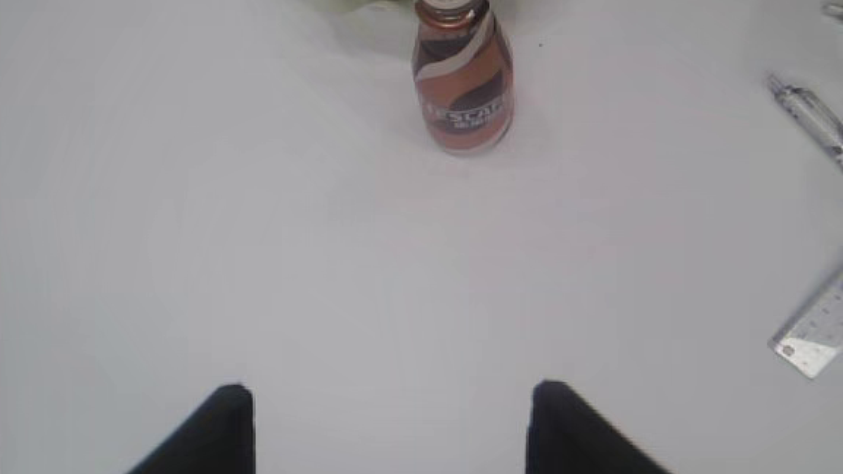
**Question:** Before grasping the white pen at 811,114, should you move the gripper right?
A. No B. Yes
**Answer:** B

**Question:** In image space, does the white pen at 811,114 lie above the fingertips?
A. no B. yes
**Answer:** B

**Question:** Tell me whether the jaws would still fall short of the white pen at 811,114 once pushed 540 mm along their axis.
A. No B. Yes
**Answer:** A

